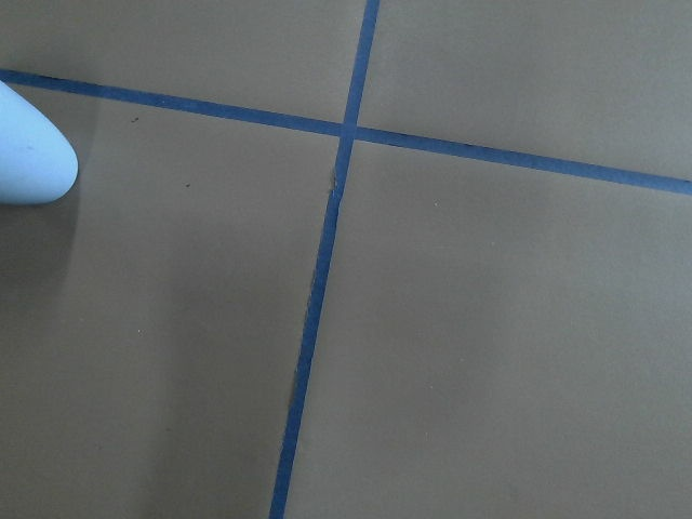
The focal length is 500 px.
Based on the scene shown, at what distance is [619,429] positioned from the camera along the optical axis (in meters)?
0.35

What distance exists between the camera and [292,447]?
0.36m

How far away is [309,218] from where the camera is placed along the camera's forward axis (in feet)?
1.21

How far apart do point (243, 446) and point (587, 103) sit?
355 millimetres

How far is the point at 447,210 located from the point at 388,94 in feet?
0.32

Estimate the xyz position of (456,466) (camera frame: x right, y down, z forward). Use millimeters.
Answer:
(77, 148, 353)

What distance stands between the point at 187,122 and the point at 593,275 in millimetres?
320

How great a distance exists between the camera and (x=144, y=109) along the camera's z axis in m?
0.38

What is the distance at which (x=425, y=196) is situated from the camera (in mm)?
369

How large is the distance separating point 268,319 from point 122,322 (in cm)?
10.8

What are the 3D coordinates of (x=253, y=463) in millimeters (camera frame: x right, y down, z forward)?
(-67, 147, 357)

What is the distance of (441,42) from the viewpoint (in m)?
0.38

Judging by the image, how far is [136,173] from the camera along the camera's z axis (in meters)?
0.38

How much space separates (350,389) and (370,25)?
0.27 meters

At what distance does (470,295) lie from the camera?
14.26 inches

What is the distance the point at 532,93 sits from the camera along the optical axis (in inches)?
14.67

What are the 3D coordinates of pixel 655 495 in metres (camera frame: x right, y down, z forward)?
(0.216, 0.167, 0.349)

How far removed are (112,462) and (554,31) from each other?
1.490 feet
